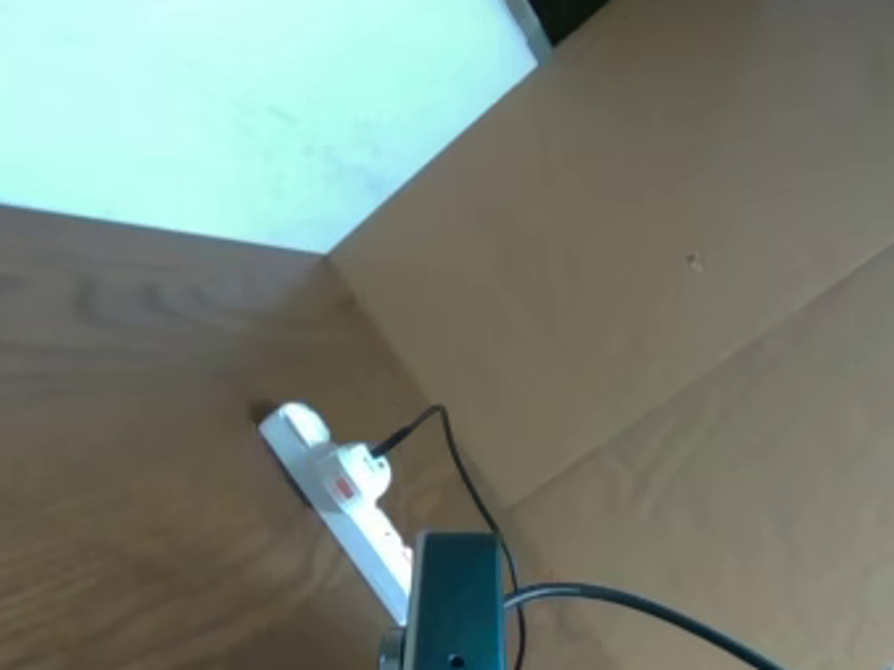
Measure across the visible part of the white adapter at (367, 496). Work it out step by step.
Actual span: about 6.4 cm
Opposite edges: (328, 525), (390, 480)
Span in the image = sqrt((390 - 328)^2 + (525 - 480)^2) = 77 px
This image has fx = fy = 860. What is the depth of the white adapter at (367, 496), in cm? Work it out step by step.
Depth = focal length * actual span / span in the image = 860 * 6.4 / 77 = 71.5 cm
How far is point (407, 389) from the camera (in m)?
1.10
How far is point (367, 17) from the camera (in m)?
0.70
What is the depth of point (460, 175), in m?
1.05
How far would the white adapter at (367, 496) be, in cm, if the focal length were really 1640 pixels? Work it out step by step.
Depth = focal length * actual span / span in the image = 1640 * 6.4 / 77 = 136.3 cm
